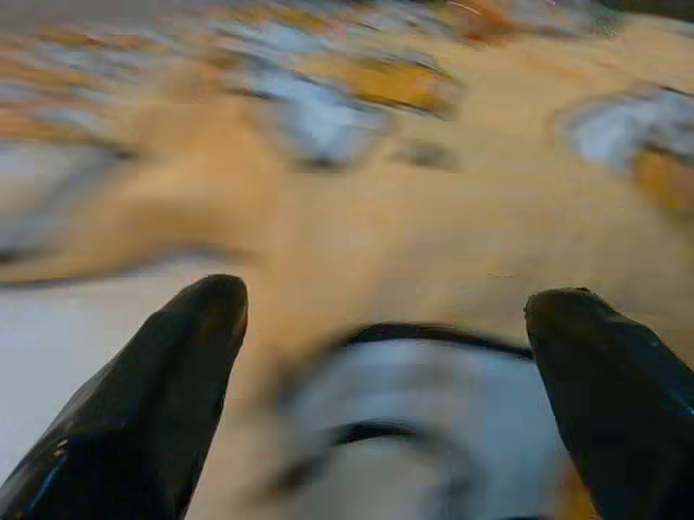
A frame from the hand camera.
> 6 in — is pixel [195, 313] closer than that to the camera?
(a) No
(b) Yes
b
> Is pixel [438, 314] in front of pixel [152, 244], as seen from the camera?
(a) Yes
(b) No
a
> Give me the range from the camera to pixel [577, 276].
(a) 17.0 in
(b) 7.6 in
(c) 11.4 in
b
